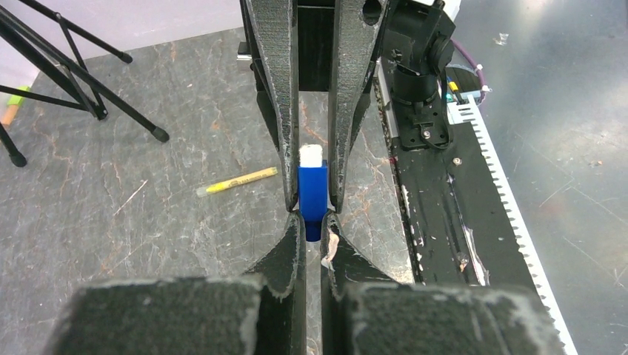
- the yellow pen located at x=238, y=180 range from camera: 45.2 centimetres
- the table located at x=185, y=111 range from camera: 55.4 centimetres
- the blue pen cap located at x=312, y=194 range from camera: 13.1 centimetres
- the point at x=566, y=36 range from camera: 49.2 centimetres
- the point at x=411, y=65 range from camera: 37.7 centimetres
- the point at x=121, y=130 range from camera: 55.8 centimetres
